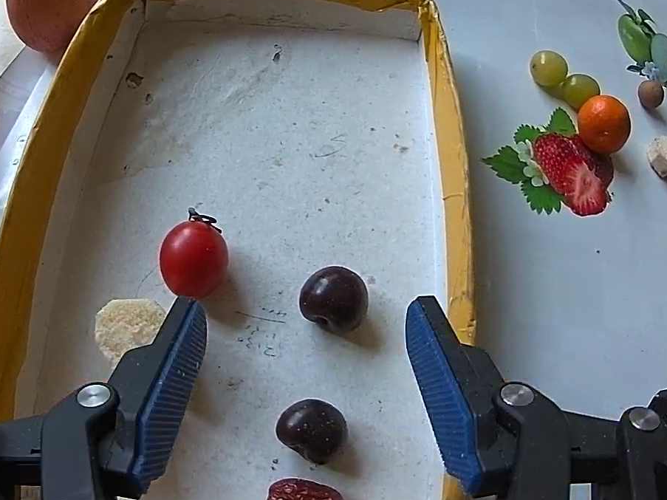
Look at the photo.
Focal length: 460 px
Would a finger opening of 20mm be too small for the red cherry tomato near <193, 252>?
A: No
B: Yes
B
Select right or left: where is the tray near <292, 103> relative to the small brown round fruit near <649, 89> in the photo?
A: right
B: left
B
The small brown round fruit near <649, 89> is where the red cherry tomato near <193, 252> has to end up. Which way does it move, left or right?
A: right
B: left
A
Picture-wise, is the red cherry tomato near <193, 252> up or down from the small brown round fruit near <649, 89>?
A: up
B: down
B
quick one: in the image, would the red cherry tomato near <193, 252> go down or up to get to the tray near <292, 103>?
A: up
B: down
A
